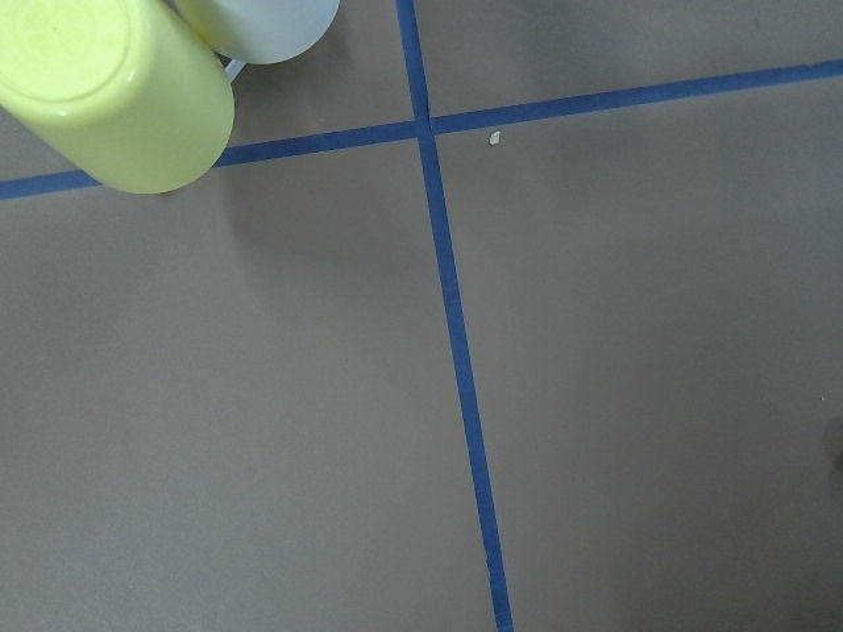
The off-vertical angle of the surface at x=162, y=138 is 7 deg.
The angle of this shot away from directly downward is 5 deg.
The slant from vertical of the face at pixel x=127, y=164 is 7 deg.
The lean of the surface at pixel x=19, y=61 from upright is 86 deg.
